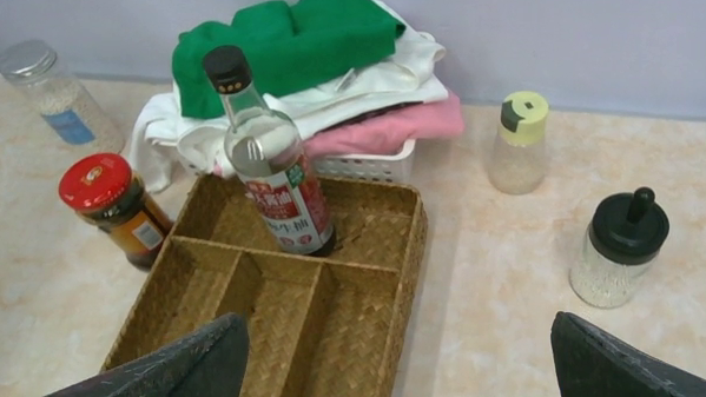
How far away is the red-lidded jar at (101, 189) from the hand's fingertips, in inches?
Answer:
16.9 in.
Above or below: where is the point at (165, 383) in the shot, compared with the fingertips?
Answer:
Below.
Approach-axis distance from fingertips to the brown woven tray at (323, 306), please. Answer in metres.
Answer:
0.208 m.
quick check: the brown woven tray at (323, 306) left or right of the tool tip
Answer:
Left.
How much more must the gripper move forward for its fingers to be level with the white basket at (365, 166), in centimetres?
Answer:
34.3 cm.
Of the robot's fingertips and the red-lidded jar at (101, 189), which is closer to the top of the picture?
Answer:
The red-lidded jar at (101, 189).
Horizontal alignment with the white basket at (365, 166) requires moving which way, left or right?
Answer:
Left.
